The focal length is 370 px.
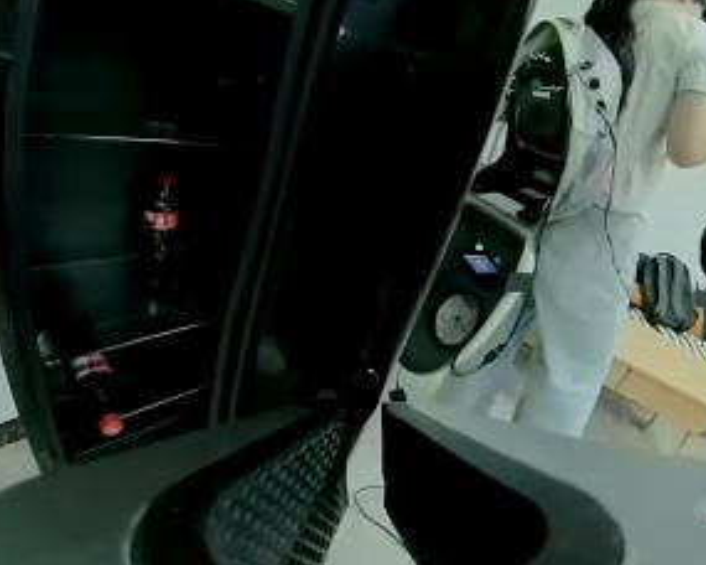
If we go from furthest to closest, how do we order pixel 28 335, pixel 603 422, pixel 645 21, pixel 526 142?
1. pixel 603 422
2. pixel 526 142
3. pixel 645 21
4. pixel 28 335

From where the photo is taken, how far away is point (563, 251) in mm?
745

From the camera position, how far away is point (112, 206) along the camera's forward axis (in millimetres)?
522

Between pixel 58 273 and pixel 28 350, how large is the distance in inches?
12.11

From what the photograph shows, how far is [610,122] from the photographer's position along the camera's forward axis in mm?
576

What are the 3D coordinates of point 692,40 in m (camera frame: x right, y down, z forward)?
(0.644, -0.432, 0.458)

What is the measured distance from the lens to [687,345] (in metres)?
1.500

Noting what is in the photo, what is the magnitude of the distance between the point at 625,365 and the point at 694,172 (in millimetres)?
1422

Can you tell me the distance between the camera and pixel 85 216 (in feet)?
1.637

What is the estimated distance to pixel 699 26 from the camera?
454 mm

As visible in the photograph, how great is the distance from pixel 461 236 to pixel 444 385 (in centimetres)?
54.7

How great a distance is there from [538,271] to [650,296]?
1.458 m

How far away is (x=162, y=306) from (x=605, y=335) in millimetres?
997

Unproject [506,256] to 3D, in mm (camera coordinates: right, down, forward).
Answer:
(328, -50, 764)

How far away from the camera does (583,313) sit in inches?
31.63

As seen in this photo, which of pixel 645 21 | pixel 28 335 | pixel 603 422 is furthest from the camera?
pixel 603 422

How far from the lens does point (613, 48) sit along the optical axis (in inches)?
21.83

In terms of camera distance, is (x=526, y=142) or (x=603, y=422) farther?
(x=603, y=422)

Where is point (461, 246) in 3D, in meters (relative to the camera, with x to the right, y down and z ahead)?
(0.249, -0.079, 0.833)

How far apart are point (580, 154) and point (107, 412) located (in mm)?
884

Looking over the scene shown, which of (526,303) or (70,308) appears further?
(526,303)

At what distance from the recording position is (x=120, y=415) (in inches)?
19.22

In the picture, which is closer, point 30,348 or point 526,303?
point 30,348
